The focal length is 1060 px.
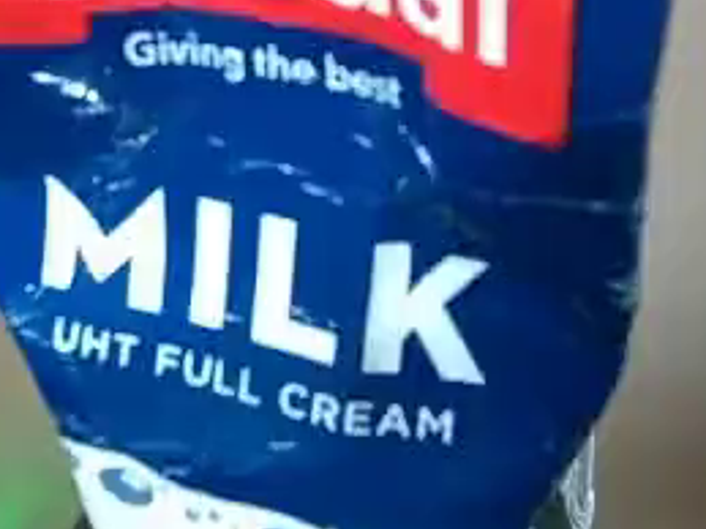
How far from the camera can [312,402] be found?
0.099m

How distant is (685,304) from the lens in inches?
14.33

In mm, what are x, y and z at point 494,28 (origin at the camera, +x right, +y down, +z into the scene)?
(11, -18, 77)

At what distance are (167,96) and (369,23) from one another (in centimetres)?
1.9

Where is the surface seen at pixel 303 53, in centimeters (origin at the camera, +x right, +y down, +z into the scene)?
(-0.4, -1.7, 8.3)

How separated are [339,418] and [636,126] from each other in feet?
0.128

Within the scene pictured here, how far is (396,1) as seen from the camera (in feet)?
0.257

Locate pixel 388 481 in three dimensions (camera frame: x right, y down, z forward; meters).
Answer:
(0.003, 0.020, 0.103)

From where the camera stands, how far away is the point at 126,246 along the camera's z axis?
0.097 meters

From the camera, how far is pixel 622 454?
40.3cm

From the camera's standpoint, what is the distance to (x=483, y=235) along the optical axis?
0.088 metres

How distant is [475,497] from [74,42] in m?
0.055

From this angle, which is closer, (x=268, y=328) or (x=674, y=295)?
(x=268, y=328)

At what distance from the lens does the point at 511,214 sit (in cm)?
8.6

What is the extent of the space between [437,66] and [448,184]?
0.034 ft

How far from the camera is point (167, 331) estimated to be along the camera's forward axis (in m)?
0.100

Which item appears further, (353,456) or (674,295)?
(674,295)

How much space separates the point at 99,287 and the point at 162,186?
13 millimetres

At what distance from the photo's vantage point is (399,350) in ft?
0.312

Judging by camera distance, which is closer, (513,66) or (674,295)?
(513,66)

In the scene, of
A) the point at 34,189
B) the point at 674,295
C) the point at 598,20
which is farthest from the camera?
the point at 674,295

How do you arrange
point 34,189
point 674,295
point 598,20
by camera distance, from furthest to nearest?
point 674,295
point 34,189
point 598,20
